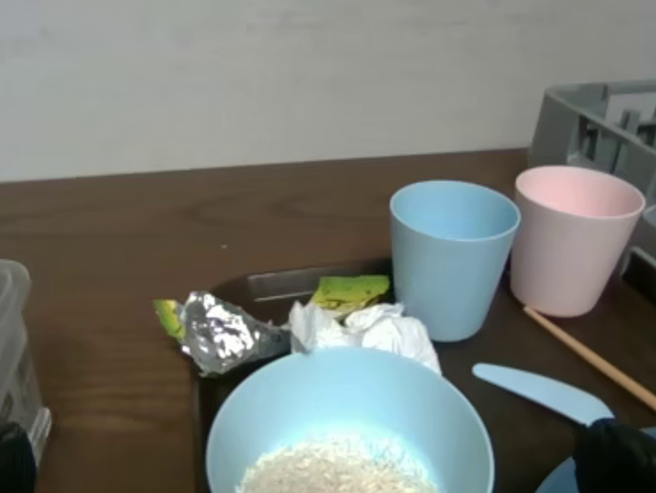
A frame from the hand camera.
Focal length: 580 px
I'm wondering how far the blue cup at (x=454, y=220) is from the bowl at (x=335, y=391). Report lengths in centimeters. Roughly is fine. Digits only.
15

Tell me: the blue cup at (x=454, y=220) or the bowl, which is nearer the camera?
bowl

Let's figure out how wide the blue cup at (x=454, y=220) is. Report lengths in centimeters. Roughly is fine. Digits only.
6

